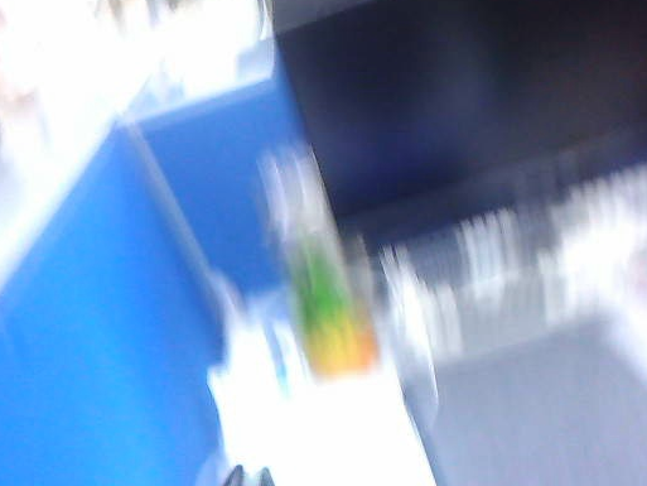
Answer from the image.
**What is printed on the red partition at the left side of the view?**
The partition is blue, not red.

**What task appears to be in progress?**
Unclear; the image is too blurred.

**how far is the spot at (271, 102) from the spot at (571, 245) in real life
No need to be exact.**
approximately 46 cm

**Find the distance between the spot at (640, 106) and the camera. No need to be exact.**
approximately 72 cm

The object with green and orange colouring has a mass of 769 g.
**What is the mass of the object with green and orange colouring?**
769 g

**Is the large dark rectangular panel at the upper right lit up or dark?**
The panel appears dark, with no clear picture showing on it.

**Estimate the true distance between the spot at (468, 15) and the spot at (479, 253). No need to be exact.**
approximately 35 cm

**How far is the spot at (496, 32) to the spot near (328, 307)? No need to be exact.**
approximately 37 cm

